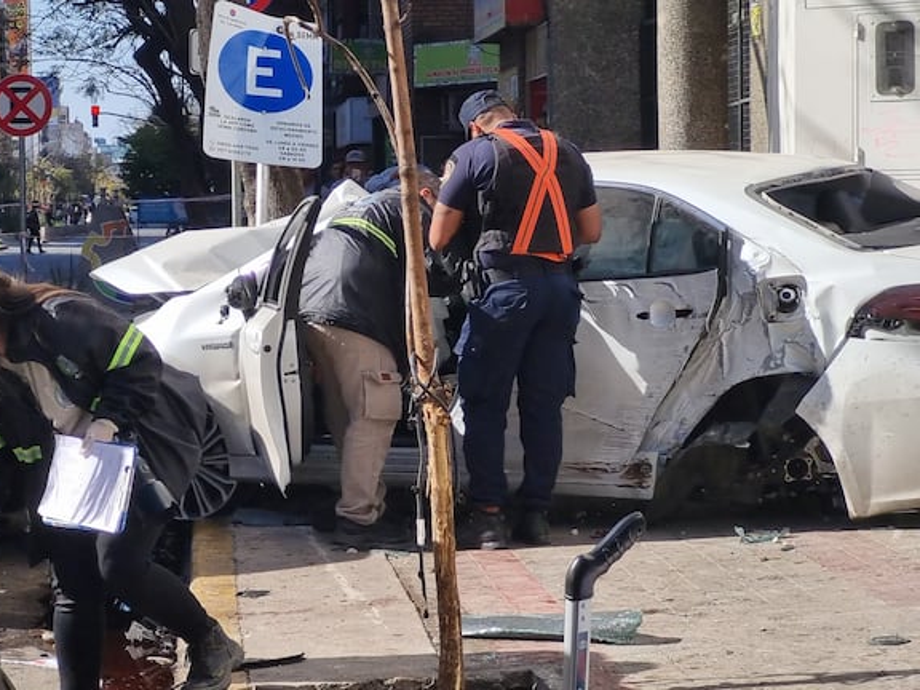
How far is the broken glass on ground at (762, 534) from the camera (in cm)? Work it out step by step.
Edges: (734, 534), (789, 536)
Real size ≈ 22.3 cm
Size in the image = √((789 − 734)² + (536 − 534)²) = 55 px
Focal length ≈ 1740 px
Distance = focal length × real size / size in the image = 1740 × 22.3 / 55 = 705.5 cm
